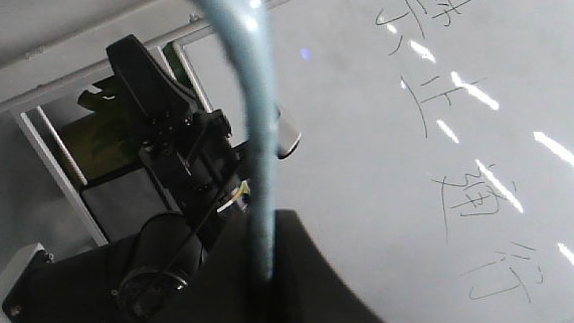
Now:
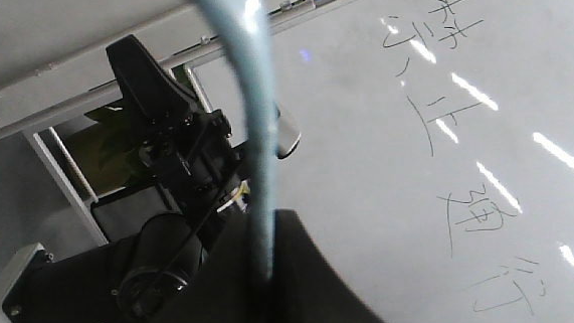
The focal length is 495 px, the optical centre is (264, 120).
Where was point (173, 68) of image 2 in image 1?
[163, 49]
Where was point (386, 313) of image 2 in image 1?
[380, 300]
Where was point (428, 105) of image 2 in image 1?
[422, 84]
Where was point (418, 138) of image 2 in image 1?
[412, 119]
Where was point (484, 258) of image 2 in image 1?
[479, 243]
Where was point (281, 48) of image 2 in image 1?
[272, 26]
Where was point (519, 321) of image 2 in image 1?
[516, 309]
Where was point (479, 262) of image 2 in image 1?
[474, 247]
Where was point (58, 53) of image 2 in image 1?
[49, 36]
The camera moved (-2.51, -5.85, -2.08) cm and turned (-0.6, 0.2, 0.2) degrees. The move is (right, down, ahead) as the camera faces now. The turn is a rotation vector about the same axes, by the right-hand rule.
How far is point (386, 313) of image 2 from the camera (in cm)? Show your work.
Match in image 1: (380, 300)
Lens distortion: small
Corrected for the turn = (380, 300) rotated by (0.6, -0.2, -0.2) degrees = (378, 294)
Parallax in y = 294 - 313 = -19 px
Pixels from centre = 294 - 120 = 174 px
Depth = (focal length * move down - pixels from centre * move ahead) / parallax = (495 * (-5.85) - 174 * (-2.08)) / (-19) = (-2895.75 - (-361.92)) / (-19) = -2533.83 / (-19) = 133.4 cm
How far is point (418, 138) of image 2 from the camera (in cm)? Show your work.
Match in image 1: (412, 119)
Lens distortion: small
Corrected for the turn = (412, 119) rotated by (0.6, -0.2, -0.2) degrees = (410, 113)
Parallax in y = 113 - 138 = -25 px
Pixels from centre = 113 - 120 = -7 px
Depth = (focal length * move down - pixels from centre * move ahead) / parallax = (495 * (-5.85) - (-7) * (-2.08)) / (-25) = (-2895.75 - 14.56) / (-25) = -2910.31 / (-25) = 116.4 cm
